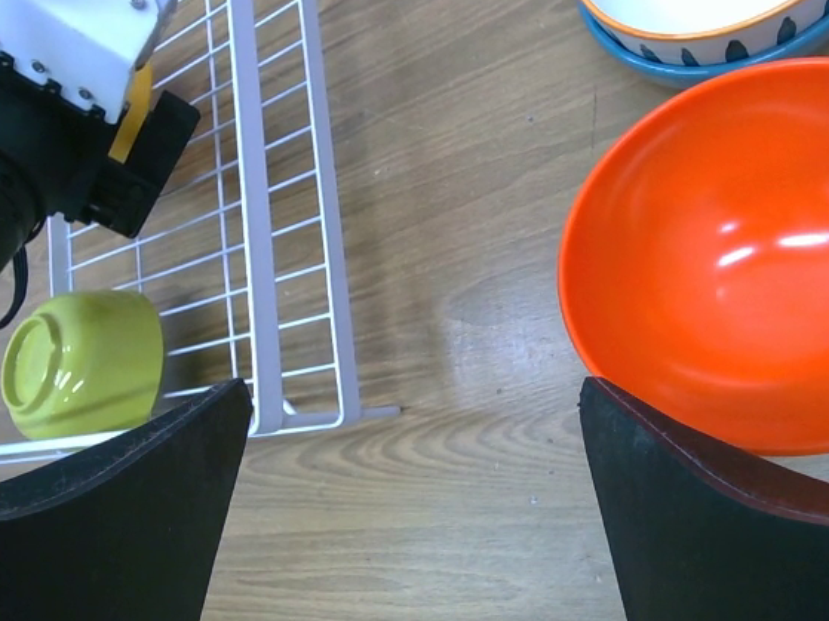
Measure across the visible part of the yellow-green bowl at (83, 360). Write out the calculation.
Actual size ≈ 10.0 cm
Edges: (2, 373), (163, 352)
Size in pixels = √((163 - 2)² + (373 - 352)²) = 162 px
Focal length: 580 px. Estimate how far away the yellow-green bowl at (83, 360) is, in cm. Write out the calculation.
Distance from the camera = focal length · actual size / size in pixels = 580 · 10.0 / 162 = 35.8 cm
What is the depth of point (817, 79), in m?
0.16
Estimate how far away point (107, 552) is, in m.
0.09
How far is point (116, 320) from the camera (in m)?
0.35
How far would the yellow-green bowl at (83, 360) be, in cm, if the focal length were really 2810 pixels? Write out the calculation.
Distance from the camera = focal length · actual size / size in pixels = 2810 · 10.0 / 162 = 173.5 cm
